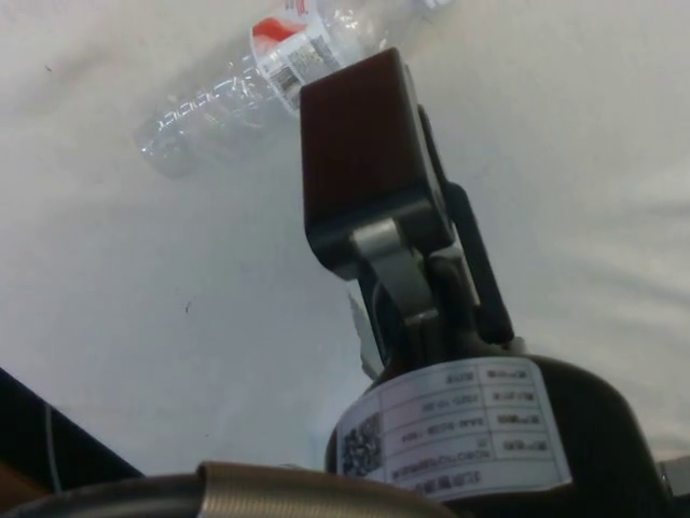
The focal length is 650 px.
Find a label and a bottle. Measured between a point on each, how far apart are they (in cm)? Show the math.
Label: at (293, 51), depth: about 39.0 cm
Bottle: at (238, 103), depth: about 42.1 cm
Offset across the image: about 4.4 cm
Depth offset = 42.1 - 39.0 = 3.1 cm
Straight-line distance = sqrt(offset across the image^2 + depth offset^2) = sqrt(4.4^2 + 3.1^2) = 5.4 cm
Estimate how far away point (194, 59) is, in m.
0.458
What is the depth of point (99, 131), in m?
0.496
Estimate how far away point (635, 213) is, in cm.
54.0
